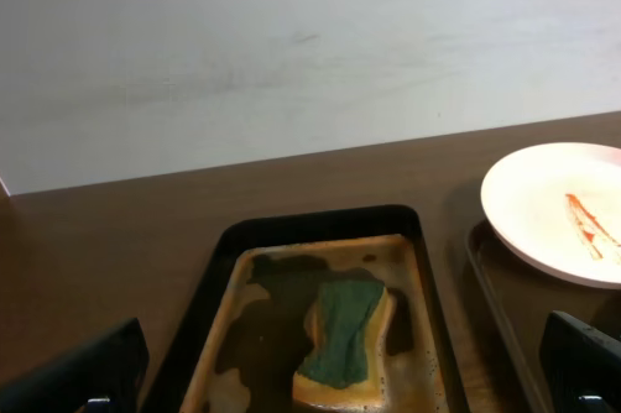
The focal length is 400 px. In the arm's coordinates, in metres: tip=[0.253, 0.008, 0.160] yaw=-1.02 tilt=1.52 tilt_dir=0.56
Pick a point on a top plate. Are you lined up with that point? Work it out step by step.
Top plate: at (596, 213)
Where the gripper would land if it went straight down: below the picture
Gap right in the picture ~ 0.216 m
Gap up in the picture ~ 0.253 m
Picture right, in the arm's axes = (cos(yaw), sin(yaw)) = (cos(-1.02), sin(-1.02)) = (0.523, -0.852)
Picture up, in the arm's axes = (-sin(yaw), cos(yaw)) = (0.852, 0.523)
Move = gap right * picture right + gap up * picture up = 0.216 * (0.523, -0.852) + 0.253 * (0.852, 0.523) = (0.329, -0.052) m
Target = tip + move = (0.253, 0.008) + (0.329, -0.052) = (0.582, -0.044) m
Length of the move = sqrt(0.329**2 + (-0.052)**2) = 0.333 m
Lined up (within 0.02 m)? 0.333 >= 0.02, so no
